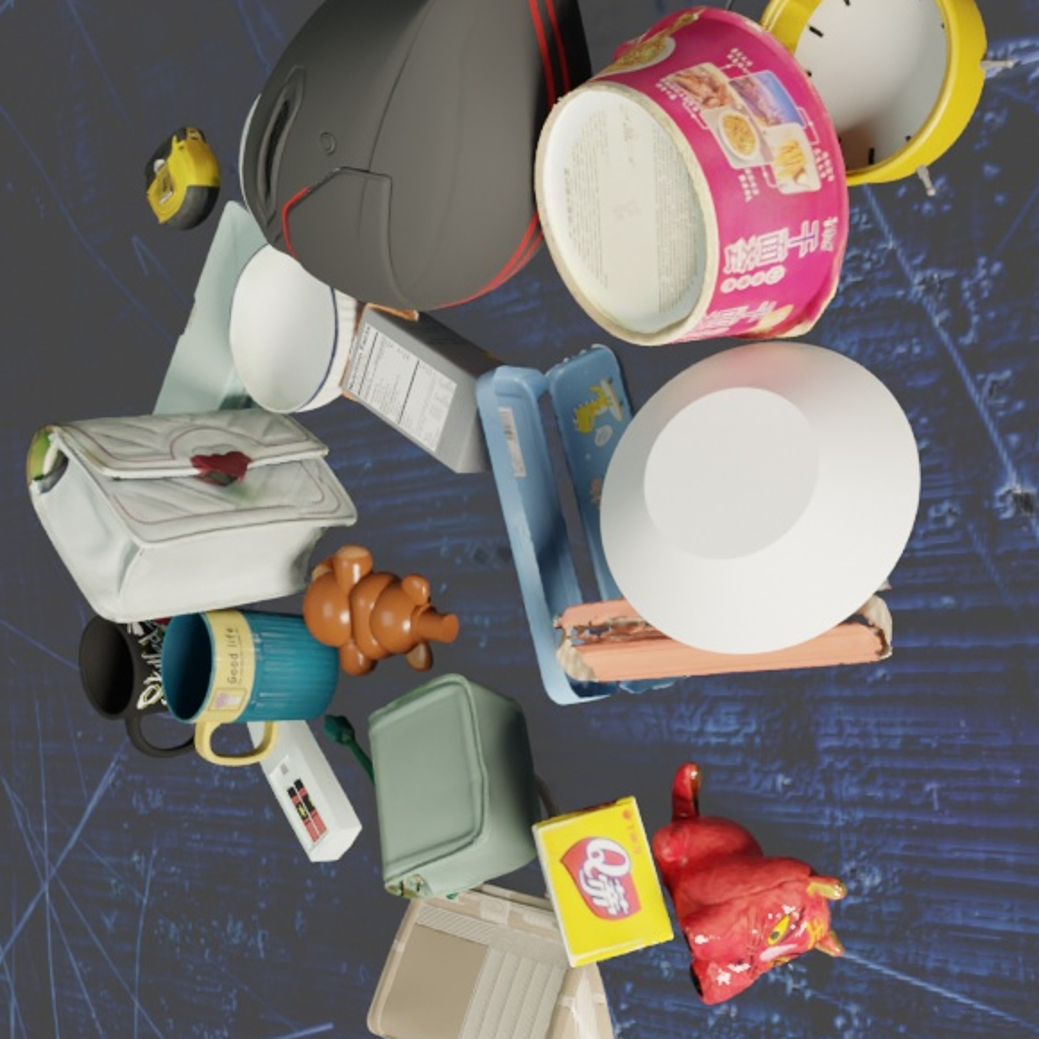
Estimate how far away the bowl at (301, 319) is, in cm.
114.1
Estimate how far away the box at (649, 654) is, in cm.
89.2
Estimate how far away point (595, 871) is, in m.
0.930
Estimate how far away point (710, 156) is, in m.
0.822
